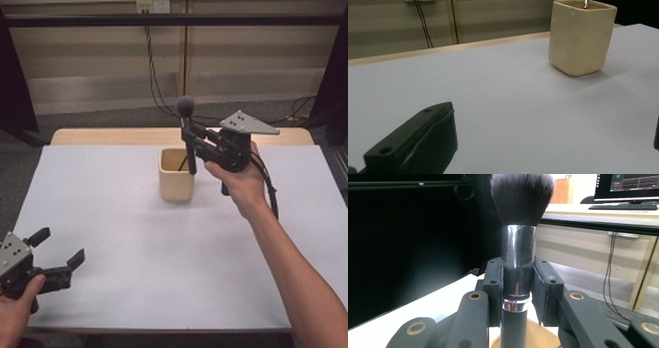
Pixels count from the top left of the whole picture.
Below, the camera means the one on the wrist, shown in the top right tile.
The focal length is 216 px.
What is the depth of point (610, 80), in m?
0.359
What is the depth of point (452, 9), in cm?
138.4
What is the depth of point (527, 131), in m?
0.245
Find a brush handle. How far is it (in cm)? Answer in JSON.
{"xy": [587, 0], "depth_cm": 36.7}
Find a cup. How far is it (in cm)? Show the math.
Location: (581, 37)
Edges: (575, 75), (584, 9)
Apparent size = √((584 - 575)² + (75 - 9)²) = 67 px
Real size ≈ 10.1 cm
Depth = focal length · real size / apparent size = 216 · 10.1 / 67 = 32.6 cm
